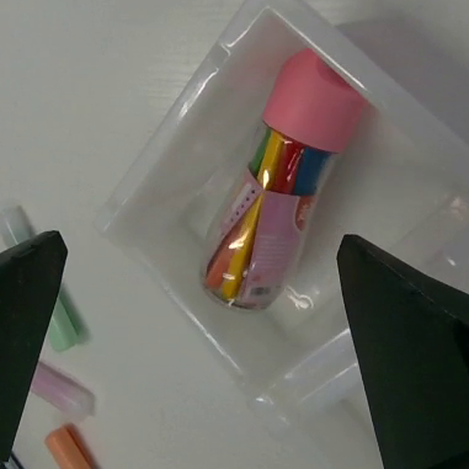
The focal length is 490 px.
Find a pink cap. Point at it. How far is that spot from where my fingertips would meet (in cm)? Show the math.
Where the fingertips would meet: pixel (198, 244), depth ≈ 14.9 cm
Pink cap: pixel (312, 106), depth ≈ 21.4 cm
Forward = object depth - fingertip depth = 21.4 - 14.9 = 6.5 cm
Right of the fingertips ≈ 4.7 cm
Down from the fingertips ≈ -5.3 cm
Distance = sqrt(forward^2 + right^2 + down^2) = sqrt(6.5^2 + 4.7^2 + (-5.3)^2) = 9.6 cm
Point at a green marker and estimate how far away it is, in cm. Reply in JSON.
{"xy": [65, 328], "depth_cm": 37.8}
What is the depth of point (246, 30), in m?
0.218
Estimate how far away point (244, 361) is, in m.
0.261
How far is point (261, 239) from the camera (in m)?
0.238
